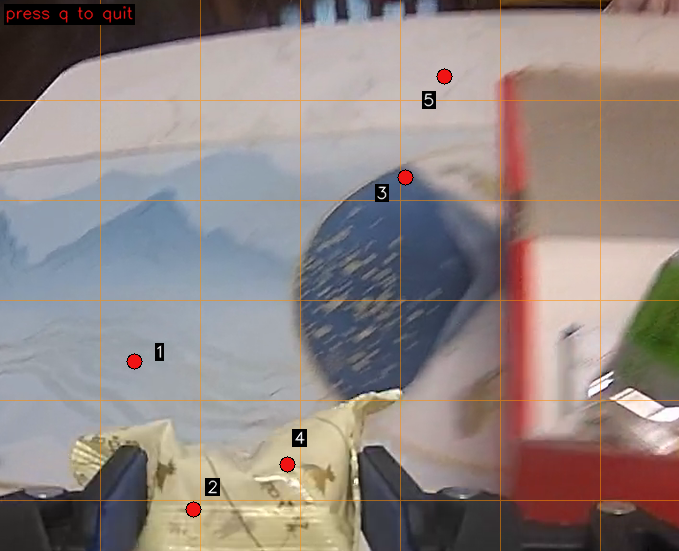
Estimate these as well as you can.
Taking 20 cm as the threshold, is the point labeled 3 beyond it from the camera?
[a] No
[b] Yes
[b] Yes
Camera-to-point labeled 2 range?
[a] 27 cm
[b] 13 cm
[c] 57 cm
[b] 13 cm
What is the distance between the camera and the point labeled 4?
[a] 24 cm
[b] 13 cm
[b] 13 cm
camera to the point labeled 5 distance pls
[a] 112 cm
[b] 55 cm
[b] 55 cm
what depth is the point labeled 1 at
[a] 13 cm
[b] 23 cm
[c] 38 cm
[c] 38 cm
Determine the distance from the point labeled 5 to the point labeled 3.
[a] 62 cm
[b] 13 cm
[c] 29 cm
[b] 13 cm
